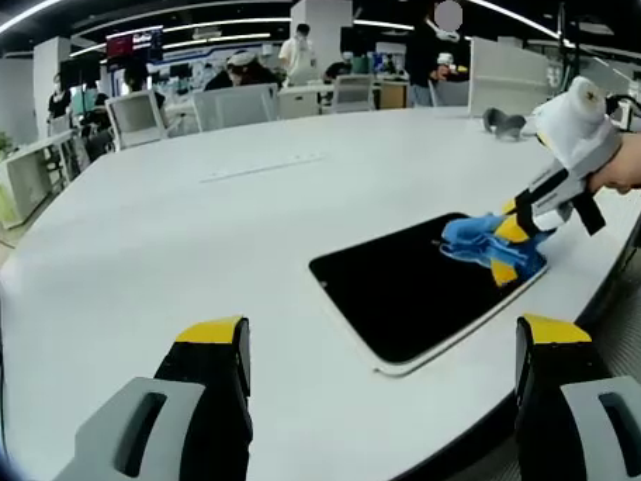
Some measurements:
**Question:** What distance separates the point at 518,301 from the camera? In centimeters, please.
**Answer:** 24.3 centimetres.

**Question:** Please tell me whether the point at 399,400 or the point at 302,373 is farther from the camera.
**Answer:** The point at 302,373.

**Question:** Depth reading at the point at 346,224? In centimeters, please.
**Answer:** 41.7 centimetres.

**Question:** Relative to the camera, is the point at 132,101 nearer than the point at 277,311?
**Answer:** No.

